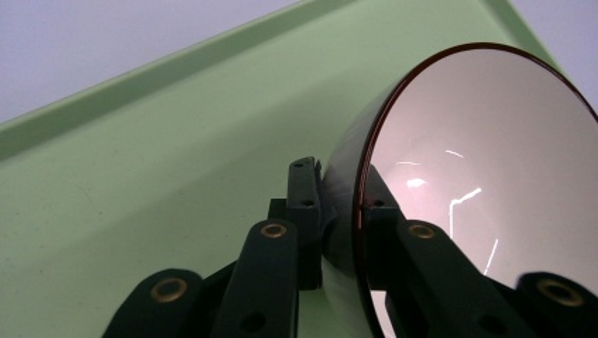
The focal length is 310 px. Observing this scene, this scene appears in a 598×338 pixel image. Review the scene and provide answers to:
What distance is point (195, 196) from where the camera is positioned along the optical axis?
5.22 inches

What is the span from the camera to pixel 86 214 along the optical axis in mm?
117

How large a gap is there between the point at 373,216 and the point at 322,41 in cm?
13.7

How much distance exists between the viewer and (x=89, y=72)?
0.436 feet

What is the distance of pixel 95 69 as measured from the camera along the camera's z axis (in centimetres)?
13.4

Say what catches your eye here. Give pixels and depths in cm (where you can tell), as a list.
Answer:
- bowl [494, 169]
- tray [141, 175]: 12.7 cm

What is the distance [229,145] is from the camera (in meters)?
0.143

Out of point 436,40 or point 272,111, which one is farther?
point 436,40

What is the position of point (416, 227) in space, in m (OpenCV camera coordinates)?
(0.027, 0.014, 0.071)

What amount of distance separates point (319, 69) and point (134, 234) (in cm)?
12.4

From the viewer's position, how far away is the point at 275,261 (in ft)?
0.198

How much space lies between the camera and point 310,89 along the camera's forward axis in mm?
167

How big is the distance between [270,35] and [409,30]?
102 mm

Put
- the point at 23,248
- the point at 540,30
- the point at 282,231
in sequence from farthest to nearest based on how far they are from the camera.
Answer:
1. the point at 540,30
2. the point at 23,248
3. the point at 282,231

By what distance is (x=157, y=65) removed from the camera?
0.435 ft

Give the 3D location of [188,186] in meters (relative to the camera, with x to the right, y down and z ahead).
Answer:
(-0.048, 0.007, 0.133)

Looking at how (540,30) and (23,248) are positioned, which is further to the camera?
(540,30)

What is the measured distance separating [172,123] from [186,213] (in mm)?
41
